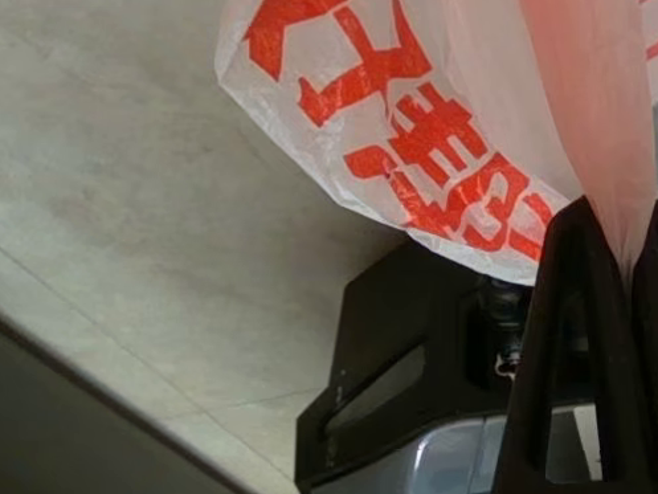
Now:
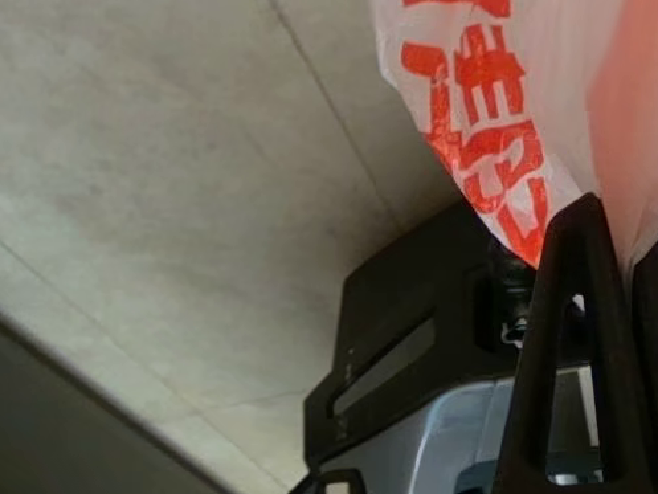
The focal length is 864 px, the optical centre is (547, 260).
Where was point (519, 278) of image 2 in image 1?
[511, 312]
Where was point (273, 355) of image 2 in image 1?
[278, 356]
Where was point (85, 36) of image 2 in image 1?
[69, 39]
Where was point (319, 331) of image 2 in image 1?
[323, 335]
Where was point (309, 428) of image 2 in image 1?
[300, 450]
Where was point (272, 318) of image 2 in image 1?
[274, 320]
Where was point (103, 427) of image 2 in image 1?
[108, 425]
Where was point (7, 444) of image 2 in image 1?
[7, 446]
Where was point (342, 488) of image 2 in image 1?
out of view
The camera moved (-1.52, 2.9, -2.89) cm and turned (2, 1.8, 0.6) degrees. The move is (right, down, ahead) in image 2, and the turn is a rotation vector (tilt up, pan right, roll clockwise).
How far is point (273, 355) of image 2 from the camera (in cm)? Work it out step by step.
Match in image 1: (278, 356)
Lens distortion: small
With the camera's turn undone = (278, 356) rotated by (-2, -1.8, -0.6) degrees = (248, 391)
Parallax in y = 391 - 355 = 36 px
Pixels from centre = 391 - 260 = 131 px
Depth = (focal length × move down - pixels from centre × move ahead) / parallax = (864 × 2.9 - 131 × (-2.89)) / 36 = (2505.6 - (-378.59)) / 36 = 2884.19 / 36 = 80.1 cm
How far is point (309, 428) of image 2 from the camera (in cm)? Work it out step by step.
Match in image 1: (300, 450)
Lens distortion: small
With the camera's turn undone = (300, 450) rotated by (-2, -1.8, -0.6) degrees = (270, 487)
Parallax in y = 487 - 428 = 59 px
Pixels from centre = 487 - 260 = 227 px
Depth = (focal length × move down - pixels from centre × move ahead) / parallax = (864 × 2.9 - 227 × (-2.89)) / 59 = (2505.6 - (-656.03)) / 59 = 3161.63 / 59 = 53.6 cm
